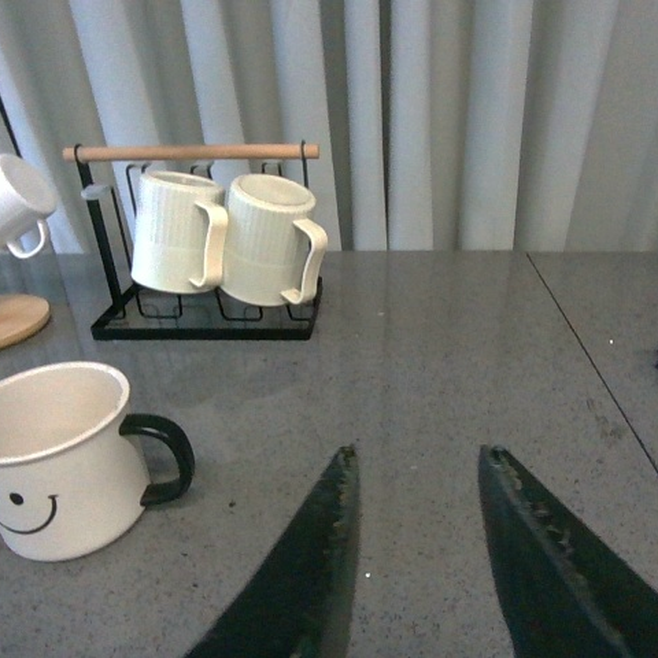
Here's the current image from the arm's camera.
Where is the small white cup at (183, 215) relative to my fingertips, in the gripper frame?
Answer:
15.0 centimetres to the left, then 6.8 centimetres down, then 35.7 centimetres forward
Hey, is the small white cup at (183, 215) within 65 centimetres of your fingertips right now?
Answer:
yes
